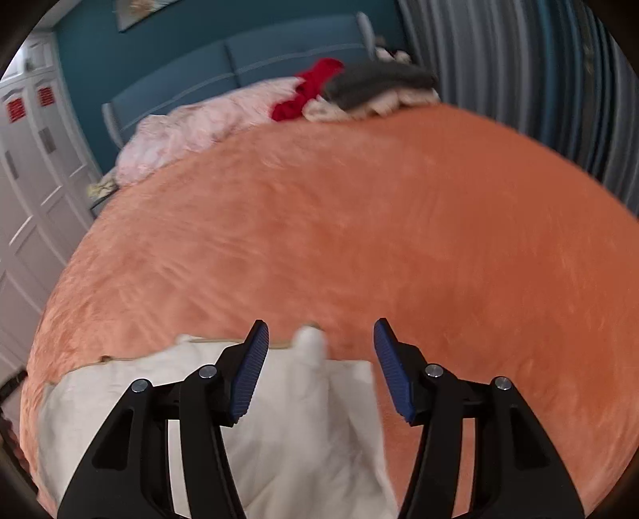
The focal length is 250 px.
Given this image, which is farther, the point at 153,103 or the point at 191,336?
the point at 153,103

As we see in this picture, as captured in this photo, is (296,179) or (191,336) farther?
(296,179)

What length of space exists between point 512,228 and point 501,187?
12.5cm

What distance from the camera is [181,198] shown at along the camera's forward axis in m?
0.608

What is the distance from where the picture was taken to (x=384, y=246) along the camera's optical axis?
1.032ft

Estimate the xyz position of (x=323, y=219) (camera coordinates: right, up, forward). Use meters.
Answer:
(0.006, 0.063, 0.383)

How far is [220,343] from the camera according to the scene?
229 mm

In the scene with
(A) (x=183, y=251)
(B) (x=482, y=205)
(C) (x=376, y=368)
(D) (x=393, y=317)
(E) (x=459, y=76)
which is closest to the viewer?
(C) (x=376, y=368)

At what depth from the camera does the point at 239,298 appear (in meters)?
0.302

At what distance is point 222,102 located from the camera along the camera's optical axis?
1022mm

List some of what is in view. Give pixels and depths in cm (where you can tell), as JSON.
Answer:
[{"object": "curtain", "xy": [519, 80]}, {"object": "pink quilt", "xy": [191, 123], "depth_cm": 101.3}, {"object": "red garment", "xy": [312, 88], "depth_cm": 96.5}, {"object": "blue headboard", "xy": [239, 67], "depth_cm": 114.9}]

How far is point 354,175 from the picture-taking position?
0.467m

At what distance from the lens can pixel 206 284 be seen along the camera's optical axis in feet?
1.100

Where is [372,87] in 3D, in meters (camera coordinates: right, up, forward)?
(0.191, 0.613, 0.709)

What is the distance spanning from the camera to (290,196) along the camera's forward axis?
18.01 inches

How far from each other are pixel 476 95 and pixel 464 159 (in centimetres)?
114.9

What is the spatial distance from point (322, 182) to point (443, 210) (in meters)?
0.238

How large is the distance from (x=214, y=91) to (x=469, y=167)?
151.9cm
